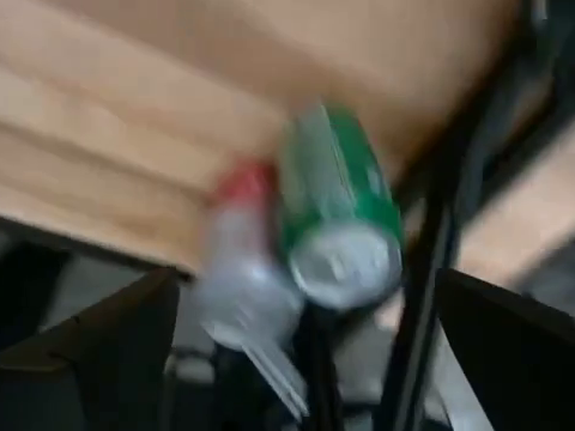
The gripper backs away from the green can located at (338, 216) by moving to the left.
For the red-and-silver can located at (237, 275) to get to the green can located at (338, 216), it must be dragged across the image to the right.
